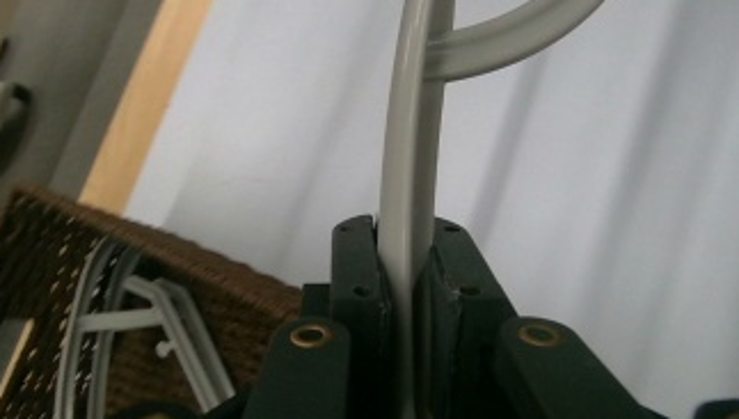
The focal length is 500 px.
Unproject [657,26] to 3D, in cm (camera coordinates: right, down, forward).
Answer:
(15.8, -10.0, 28.3)

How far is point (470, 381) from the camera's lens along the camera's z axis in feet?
0.26

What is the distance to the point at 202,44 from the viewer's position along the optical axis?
0.43 m

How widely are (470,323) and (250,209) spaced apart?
303 millimetres

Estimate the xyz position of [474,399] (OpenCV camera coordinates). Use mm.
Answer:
(17, 31, 80)

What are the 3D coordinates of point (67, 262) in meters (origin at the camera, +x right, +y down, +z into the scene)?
(-0.208, 0.036, 0.330)

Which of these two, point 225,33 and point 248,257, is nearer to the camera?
point 248,257

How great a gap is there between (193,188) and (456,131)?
21.1cm

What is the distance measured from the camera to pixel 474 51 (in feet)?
0.30

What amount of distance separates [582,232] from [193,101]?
31.8 centimetres

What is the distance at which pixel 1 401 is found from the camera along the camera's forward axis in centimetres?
31.5

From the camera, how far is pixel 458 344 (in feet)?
0.26

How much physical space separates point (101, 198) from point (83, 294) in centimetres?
17.6

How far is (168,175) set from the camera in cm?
40.6

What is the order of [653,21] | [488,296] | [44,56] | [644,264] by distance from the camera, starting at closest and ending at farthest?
[488,296]
[644,264]
[653,21]
[44,56]

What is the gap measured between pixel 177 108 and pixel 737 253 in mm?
400

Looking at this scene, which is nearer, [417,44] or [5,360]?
[417,44]

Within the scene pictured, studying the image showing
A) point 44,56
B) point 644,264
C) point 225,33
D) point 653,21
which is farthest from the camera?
point 44,56

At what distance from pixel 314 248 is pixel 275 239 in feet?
0.11

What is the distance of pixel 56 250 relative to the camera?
321 mm

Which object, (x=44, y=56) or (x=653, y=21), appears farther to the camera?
(x=44, y=56)

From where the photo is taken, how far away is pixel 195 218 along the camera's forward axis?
381 mm

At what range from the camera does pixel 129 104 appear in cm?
48.5
